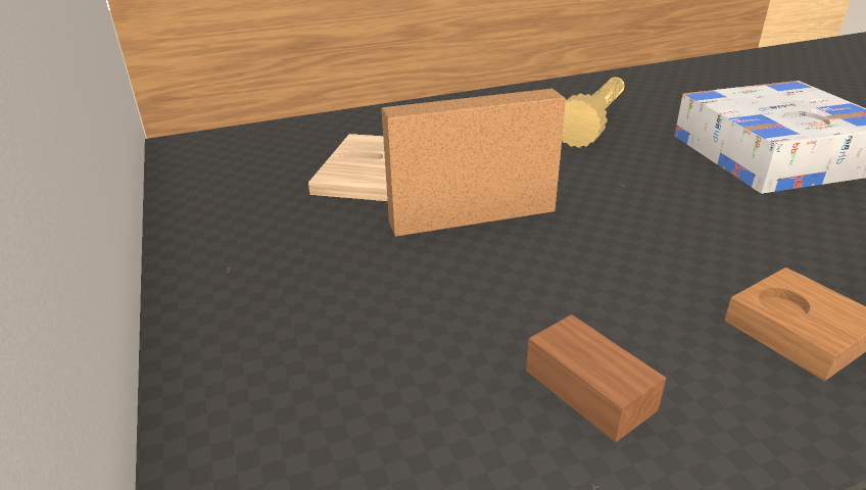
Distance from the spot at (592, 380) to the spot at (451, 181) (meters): 0.201
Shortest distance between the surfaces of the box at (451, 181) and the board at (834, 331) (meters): 0.161
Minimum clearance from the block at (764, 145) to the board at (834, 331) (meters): 0.143
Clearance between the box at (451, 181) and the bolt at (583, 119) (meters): 0.115
